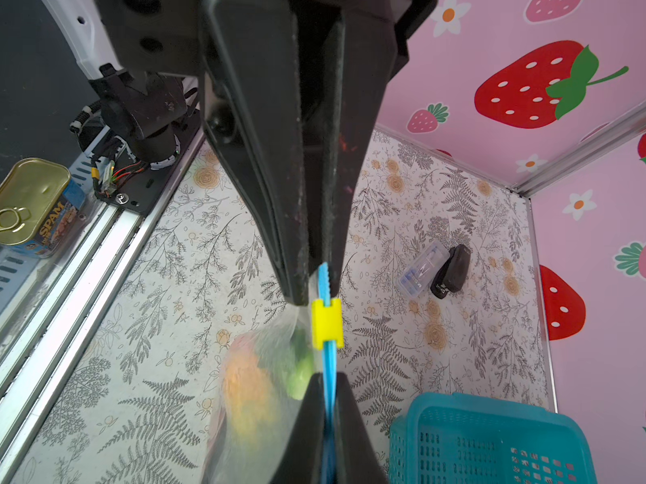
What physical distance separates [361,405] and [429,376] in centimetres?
12.3

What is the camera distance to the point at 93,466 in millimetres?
296

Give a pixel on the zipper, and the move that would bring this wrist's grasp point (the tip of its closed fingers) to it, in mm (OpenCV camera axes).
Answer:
[329, 360], offset (1, -15, -13)

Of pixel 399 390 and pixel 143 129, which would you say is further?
pixel 399 390

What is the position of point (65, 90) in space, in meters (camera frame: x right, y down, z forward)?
(-0.396, -0.219, 0.422)

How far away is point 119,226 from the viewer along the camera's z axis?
382 millimetres

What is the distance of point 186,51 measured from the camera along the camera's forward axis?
0.282 ft

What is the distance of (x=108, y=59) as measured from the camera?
280mm

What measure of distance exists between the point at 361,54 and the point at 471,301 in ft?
1.740

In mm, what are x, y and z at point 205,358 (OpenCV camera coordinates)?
(-150, 140, 357)

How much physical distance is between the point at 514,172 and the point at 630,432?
0.517 meters

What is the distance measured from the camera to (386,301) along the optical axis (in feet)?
1.500

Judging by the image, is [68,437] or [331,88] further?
[68,437]

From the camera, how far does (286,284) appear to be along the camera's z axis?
0.092 metres

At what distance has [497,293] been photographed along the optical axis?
530mm

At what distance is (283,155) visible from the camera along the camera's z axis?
0.072 metres

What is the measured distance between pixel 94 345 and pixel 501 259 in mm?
693

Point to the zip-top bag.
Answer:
(288,335)

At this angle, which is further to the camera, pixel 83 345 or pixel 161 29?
pixel 83 345
